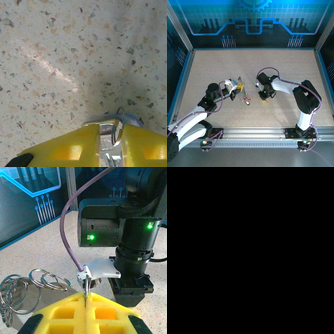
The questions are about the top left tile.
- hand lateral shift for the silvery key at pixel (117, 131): Right 3 mm
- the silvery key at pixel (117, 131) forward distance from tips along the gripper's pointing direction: 5 mm
